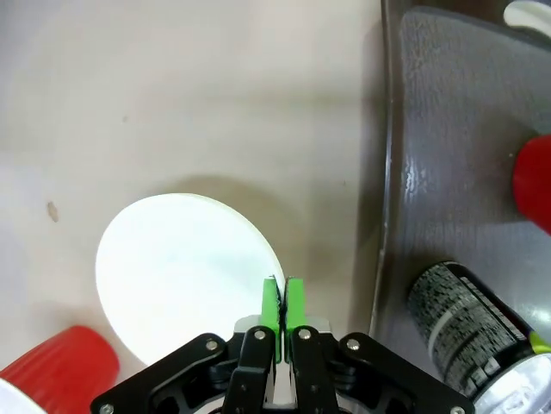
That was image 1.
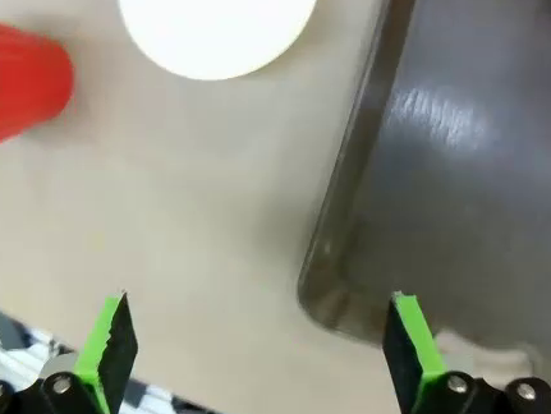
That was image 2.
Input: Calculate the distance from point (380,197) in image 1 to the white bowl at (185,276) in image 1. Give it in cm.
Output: 13.0 centimeters
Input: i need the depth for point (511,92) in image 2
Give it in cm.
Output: 25.3 centimeters
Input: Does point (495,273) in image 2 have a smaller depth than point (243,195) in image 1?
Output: No
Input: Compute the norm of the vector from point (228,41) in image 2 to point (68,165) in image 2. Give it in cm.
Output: 17.0 centimeters
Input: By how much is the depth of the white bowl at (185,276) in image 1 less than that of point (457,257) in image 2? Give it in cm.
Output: 10.1 centimeters
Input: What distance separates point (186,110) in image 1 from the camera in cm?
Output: 17.8 centimeters
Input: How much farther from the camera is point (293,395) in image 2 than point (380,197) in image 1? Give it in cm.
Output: 15.6 centimeters
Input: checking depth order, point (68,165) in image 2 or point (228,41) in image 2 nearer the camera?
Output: Point (228,41) in image 2
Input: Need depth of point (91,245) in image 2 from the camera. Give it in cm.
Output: 34.0 centimeters
